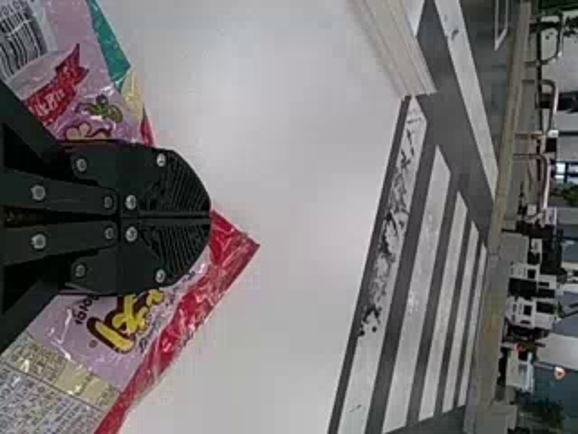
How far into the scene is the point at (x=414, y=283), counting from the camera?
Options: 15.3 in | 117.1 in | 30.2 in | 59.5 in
117.1 in
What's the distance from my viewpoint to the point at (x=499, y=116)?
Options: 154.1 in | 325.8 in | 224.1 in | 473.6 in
224.1 in
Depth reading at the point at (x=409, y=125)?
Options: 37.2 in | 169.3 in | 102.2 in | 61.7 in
102.2 in
